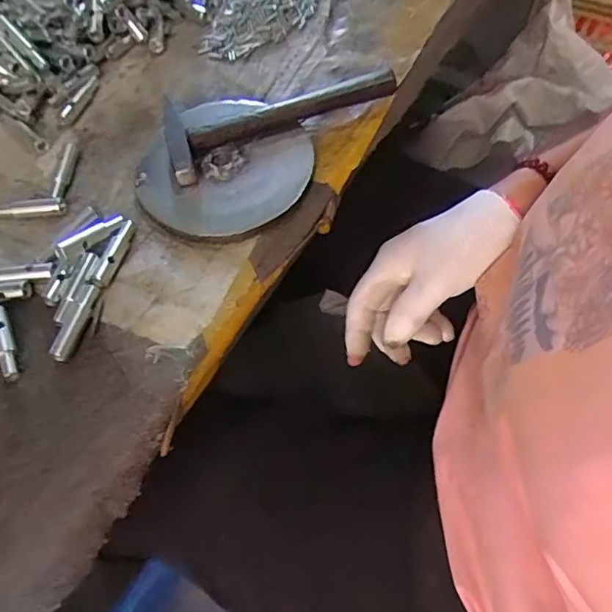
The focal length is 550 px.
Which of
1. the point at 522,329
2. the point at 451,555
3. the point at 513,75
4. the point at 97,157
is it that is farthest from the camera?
the point at 513,75

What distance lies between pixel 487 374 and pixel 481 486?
71 mm

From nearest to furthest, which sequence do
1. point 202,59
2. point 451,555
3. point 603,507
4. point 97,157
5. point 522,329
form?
point 603,507 → point 522,329 → point 451,555 → point 97,157 → point 202,59

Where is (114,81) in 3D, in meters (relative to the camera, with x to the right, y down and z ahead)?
(-0.162, -0.191, 0.466)

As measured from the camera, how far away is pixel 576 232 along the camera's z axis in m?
0.280

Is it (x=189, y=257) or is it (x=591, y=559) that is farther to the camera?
(x=189, y=257)

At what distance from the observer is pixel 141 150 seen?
1.369ft

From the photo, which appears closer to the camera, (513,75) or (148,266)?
(148,266)

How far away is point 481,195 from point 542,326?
0.479 feet

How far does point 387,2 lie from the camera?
19.31 inches

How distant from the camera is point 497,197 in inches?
14.88

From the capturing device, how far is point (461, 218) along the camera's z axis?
1.273 feet

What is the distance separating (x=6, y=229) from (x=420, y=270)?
29.6 centimetres

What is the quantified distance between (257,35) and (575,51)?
1.631 ft

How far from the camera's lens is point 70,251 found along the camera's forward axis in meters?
0.355

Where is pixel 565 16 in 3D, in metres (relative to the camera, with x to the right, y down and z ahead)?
(0.347, -0.387, 0.736)

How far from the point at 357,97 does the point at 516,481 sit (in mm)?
288

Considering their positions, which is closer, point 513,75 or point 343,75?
point 343,75

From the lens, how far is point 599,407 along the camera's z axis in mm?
222

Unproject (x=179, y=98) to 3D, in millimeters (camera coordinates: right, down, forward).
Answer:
(-101, -165, 439)

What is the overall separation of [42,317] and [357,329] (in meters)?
0.217

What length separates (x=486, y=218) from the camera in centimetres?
37.7

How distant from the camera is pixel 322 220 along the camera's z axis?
388mm
